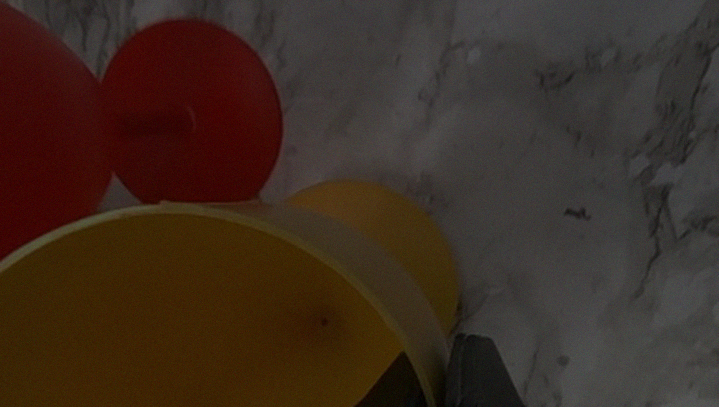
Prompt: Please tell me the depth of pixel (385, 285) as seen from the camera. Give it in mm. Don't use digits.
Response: one hundred twenty-seven millimetres

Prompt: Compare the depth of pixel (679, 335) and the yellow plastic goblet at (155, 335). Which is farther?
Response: pixel (679, 335)

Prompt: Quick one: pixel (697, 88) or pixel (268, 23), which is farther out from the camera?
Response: pixel (268, 23)

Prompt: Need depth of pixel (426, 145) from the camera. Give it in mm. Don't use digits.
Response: two hundred eighty-seven millimetres

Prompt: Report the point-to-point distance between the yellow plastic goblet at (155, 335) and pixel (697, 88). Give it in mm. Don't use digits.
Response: one hundred eighty-seven millimetres

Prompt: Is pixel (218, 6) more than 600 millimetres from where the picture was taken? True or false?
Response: false

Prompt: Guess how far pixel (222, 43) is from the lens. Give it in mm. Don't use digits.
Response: three hundred seven millimetres

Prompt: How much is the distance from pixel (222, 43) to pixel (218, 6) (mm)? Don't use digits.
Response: thirteen millimetres

